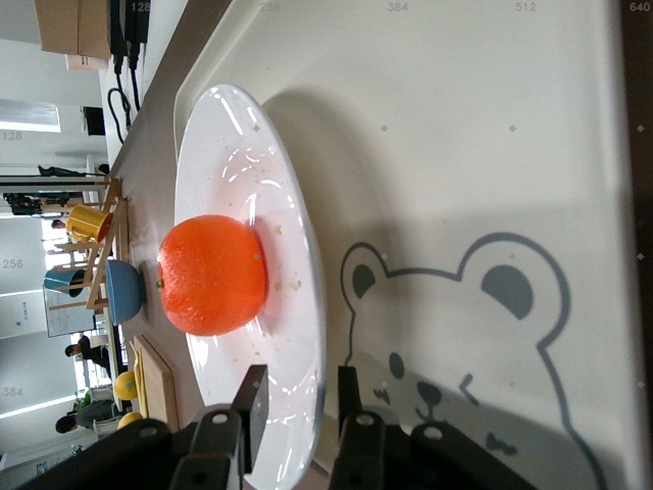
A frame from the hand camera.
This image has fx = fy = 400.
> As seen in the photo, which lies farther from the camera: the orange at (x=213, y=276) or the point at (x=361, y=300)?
The orange at (x=213, y=276).
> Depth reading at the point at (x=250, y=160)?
About 0.241 m.
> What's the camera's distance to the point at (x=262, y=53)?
About 0.243 m.
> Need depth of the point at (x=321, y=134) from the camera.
About 0.197 m.
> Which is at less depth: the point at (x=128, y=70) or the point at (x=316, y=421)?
The point at (x=316, y=421).
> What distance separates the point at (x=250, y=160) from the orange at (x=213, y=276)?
About 0.073 m.
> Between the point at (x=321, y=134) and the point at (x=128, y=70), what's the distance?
About 0.686 m.
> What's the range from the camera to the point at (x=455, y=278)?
About 0.136 m.
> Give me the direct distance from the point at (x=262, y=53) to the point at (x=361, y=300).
About 0.166 m.
